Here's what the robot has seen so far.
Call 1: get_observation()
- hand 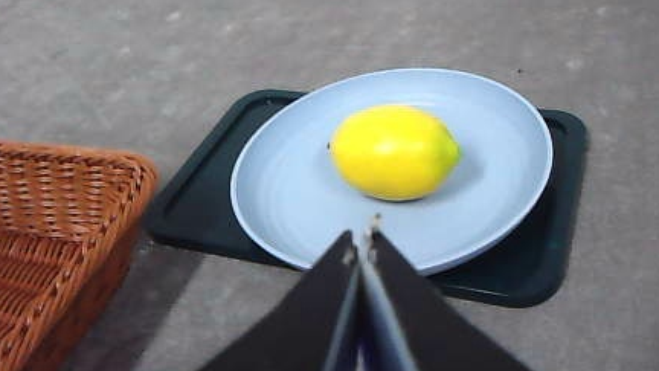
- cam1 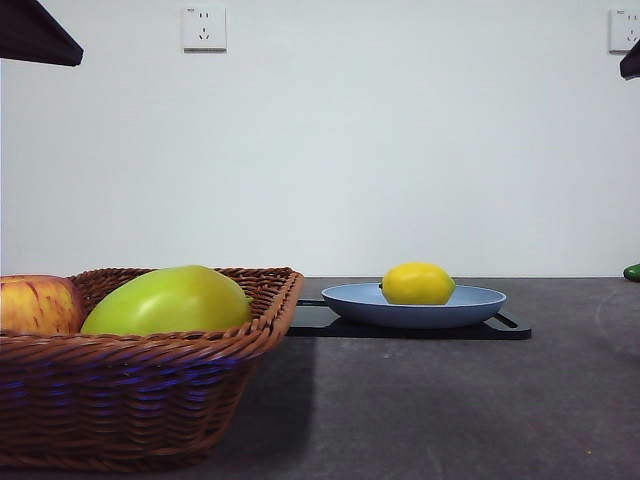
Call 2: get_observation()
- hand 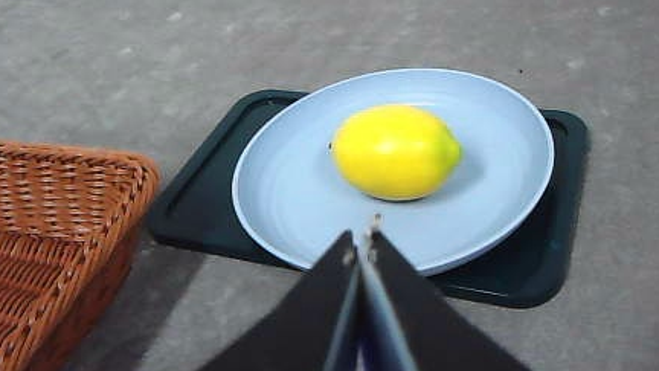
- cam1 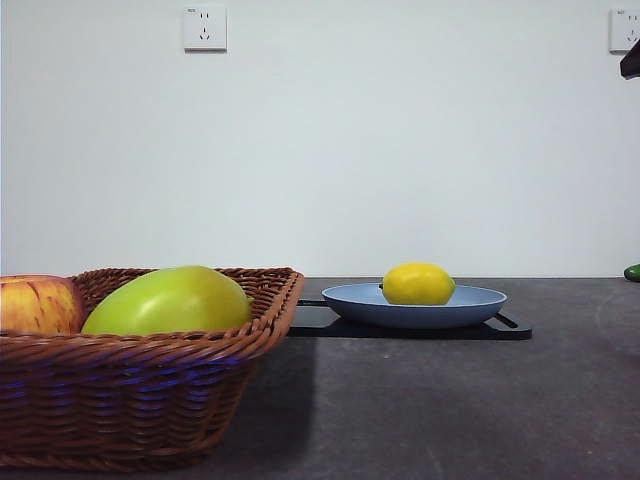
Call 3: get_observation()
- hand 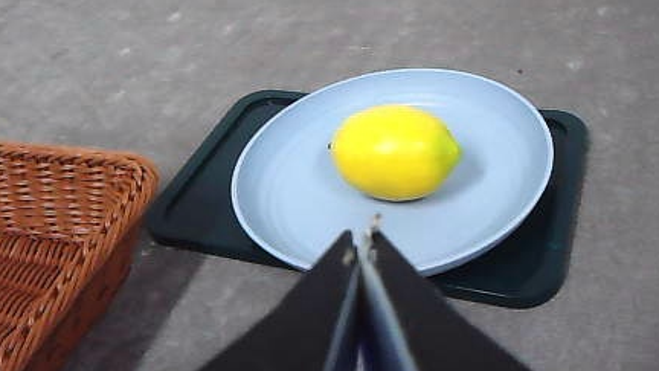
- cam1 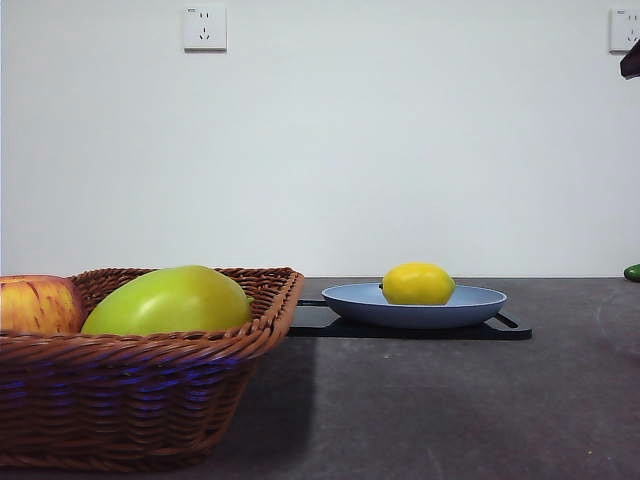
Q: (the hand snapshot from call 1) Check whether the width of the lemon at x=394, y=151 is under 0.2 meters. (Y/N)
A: Y
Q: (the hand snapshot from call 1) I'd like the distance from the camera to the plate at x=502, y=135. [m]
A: Around 0.441 meters.
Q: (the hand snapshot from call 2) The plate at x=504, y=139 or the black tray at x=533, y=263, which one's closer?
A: The black tray is the nearer one.
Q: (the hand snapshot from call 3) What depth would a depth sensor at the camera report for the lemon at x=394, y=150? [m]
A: Maybe 0.385 meters.
